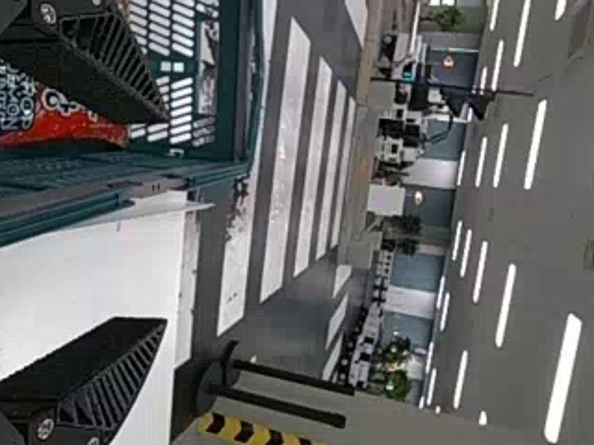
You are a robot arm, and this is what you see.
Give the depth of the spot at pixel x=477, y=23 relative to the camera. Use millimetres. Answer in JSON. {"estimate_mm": 12523}
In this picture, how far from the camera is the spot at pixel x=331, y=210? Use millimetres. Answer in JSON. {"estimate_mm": 5550}
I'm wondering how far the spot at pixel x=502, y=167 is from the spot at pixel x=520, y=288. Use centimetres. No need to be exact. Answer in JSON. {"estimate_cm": 309}
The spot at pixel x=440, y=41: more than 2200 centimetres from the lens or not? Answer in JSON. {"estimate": false}
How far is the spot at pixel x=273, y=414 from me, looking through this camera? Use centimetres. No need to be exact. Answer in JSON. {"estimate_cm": 259}
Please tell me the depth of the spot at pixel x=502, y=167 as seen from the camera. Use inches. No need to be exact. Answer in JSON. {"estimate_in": 300}
